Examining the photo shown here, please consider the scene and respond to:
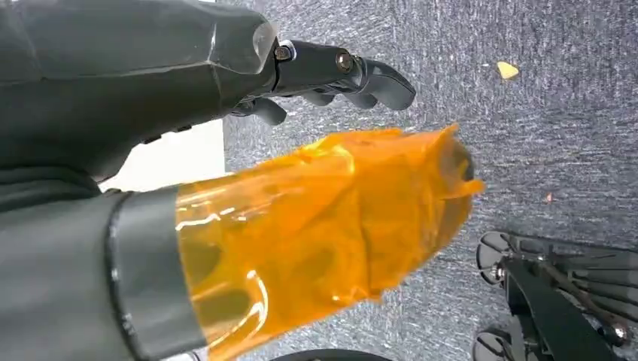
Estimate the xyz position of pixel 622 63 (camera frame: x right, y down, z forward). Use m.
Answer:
(0.367, -0.146, 0.392)

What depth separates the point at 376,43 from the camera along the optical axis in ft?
2.119

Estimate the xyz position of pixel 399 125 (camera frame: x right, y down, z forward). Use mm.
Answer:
(144, -110, 623)

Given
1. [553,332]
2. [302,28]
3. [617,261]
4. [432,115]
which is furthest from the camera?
[302,28]

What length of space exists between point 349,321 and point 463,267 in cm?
32.7

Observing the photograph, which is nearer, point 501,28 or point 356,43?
point 501,28

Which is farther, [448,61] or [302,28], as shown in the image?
[302,28]

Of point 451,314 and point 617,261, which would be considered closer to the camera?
point 617,261

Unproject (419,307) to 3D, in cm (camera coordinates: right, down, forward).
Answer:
(18.4, 24.3, 62.4)

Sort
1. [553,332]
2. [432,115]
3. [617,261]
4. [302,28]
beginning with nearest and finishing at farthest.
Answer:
[553,332] < [617,261] < [432,115] < [302,28]

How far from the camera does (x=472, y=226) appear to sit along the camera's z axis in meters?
0.539

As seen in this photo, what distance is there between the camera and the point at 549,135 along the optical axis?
1.476ft

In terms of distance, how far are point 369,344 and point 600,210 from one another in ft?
1.704

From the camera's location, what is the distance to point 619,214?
40.4 cm

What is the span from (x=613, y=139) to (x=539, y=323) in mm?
281

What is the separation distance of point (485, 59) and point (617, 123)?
195 mm

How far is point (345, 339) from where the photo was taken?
0.772 m

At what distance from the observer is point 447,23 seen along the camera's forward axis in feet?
1.775

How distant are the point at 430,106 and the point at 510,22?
167 mm

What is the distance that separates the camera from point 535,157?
46.5cm

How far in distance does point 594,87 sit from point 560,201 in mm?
155

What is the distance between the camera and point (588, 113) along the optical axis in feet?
1.372

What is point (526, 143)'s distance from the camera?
0.472 meters
